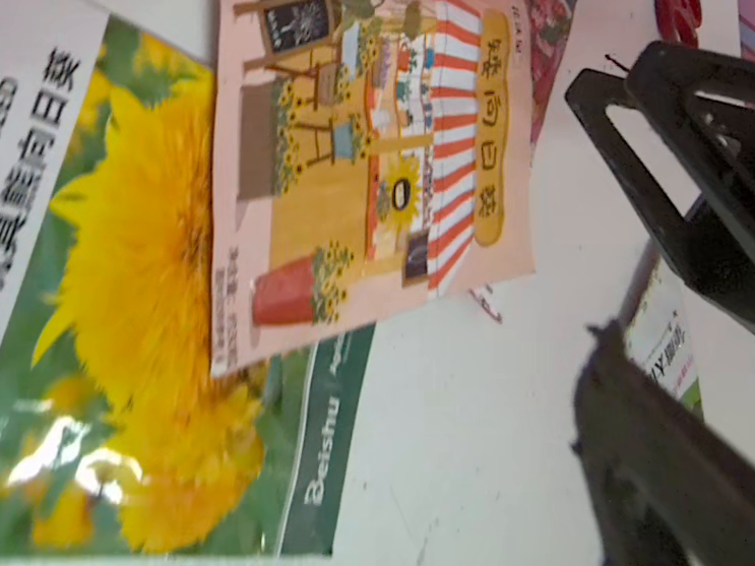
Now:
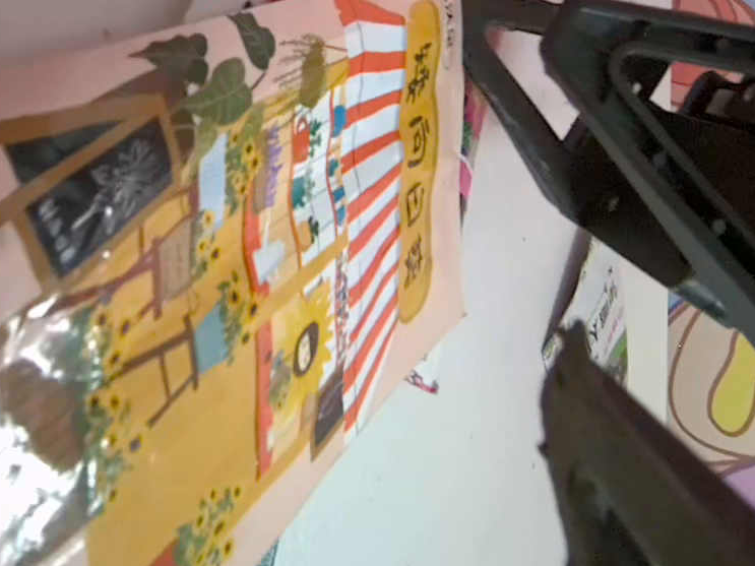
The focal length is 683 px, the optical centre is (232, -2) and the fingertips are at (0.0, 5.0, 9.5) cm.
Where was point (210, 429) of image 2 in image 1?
[339, 197]
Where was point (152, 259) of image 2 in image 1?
[315, 74]
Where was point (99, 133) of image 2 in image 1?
out of view
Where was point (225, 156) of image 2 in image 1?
[357, 38]
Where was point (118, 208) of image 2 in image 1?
[301, 33]
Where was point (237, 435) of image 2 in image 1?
[354, 216]
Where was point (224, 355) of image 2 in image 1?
[349, 156]
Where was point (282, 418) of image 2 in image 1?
[383, 230]
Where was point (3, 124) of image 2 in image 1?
out of view
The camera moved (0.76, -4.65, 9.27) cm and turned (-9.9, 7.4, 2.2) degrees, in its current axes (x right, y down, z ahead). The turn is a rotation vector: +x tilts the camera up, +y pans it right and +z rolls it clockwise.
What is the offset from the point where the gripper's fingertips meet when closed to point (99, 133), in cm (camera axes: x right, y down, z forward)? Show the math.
Same point in image 1: out of view, so can't triangulate
Depth ≈ 10.5 cm
Right of the camera = (x - centre x) * depth / focal length = (99 - 232) * 10.5 / 683 = -2.0 cm
Down from the camera = (y - centre y) * depth / focal length = (133 - (-2)) * 10.5 / 683 = 2.1 cm
Offset = (right, down, depth) - fingertips = (-2.0, 2.1, 10.5) - (0.0, 5.0, 9.5) = (-2.0, -2.9, 1.0) cm
Between the fingers? no
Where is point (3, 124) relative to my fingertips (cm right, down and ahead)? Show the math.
Same point in image 1: out of view, so can't triangulate
Depth ≈ 9.4 cm
Right of the camera = (x - centre x) * depth / focal length = (3 - 232) * 9.4 / 683 = -3.2 cm
Down from the camera = (y - centre y) * depth / focal length = (124 - (-2)) * 9.4 / 683 = 1.7 cm
Offset = (right, down, depth) - fingertips = (-3.2, 1.7, 9.4) - (0.0, 5.0, 9.5) = (-3.2, -3.3, -0.1) cm
Between the fingers? no
